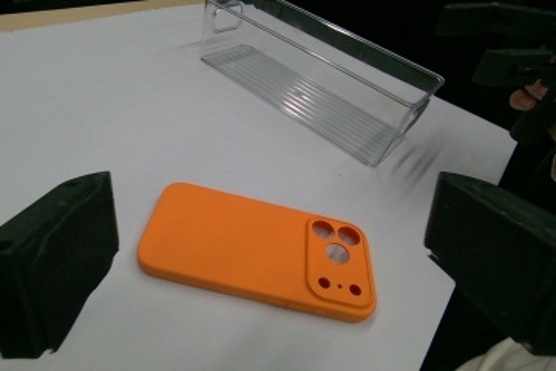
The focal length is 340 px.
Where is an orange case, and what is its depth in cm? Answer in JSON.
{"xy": [240, 246], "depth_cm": 22.0}
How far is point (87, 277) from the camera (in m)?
0.076
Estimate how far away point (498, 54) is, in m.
0.223
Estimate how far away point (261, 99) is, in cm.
38.1
